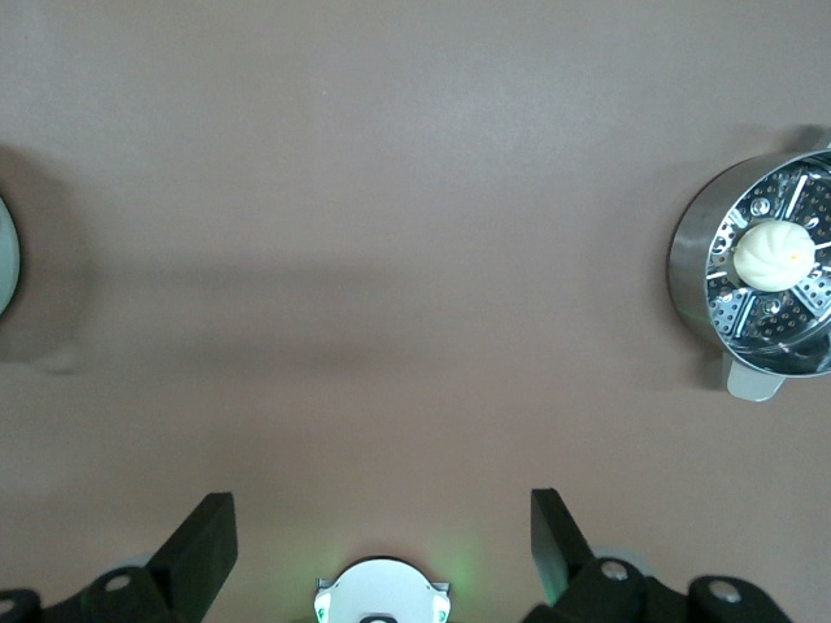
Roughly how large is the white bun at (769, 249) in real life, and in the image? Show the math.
Actual span ≈ 7.9 cm
Opposite edges: (754, 226), (793, 285)
Span in the image = √((793 − 754)² + (285 − 226)²) = 71 px
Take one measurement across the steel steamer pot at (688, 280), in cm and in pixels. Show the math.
Actual span ≈ 26.8 cm
Opposite edges: (748, 160), (748, 400)
Span in the image = 400 − 160 = 240 px
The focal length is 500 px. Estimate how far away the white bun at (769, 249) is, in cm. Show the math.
Depth = focal length × actual span ÷ span in the image = 500 × 7.9 ÷ 71 = 55.6 cm
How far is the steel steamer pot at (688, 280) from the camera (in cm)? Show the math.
Depth = focal length × actual span ÷ span in the image = 500 × 26.8 ÷ 240 = 55.8 cm
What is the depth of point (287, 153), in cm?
55.4
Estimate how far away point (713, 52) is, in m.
0.526
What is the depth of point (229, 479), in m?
0.660
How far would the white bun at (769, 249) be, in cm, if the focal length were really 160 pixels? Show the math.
Depth = focal length × actual span ÷ span in the image = 160 × 7.9 ÷ 71 = 17.8 cm
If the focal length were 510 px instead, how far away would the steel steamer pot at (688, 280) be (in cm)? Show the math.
Depth = focal length × actual span ÷ span in the image = 510 × 26.8 ÷ 240 = 57.0 cm
